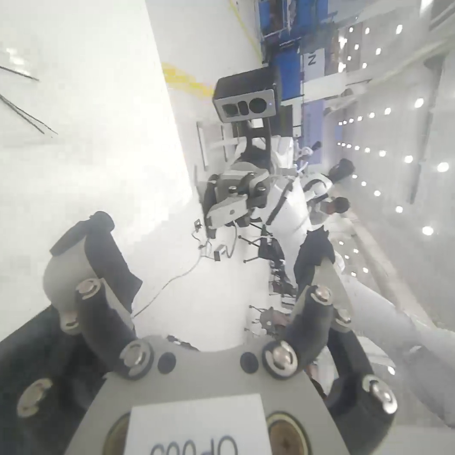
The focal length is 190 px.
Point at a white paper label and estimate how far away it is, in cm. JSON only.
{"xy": [198, 425], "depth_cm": 4.6}
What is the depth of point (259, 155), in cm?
27.5
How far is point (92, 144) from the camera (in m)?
0.33
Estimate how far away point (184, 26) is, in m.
1.72
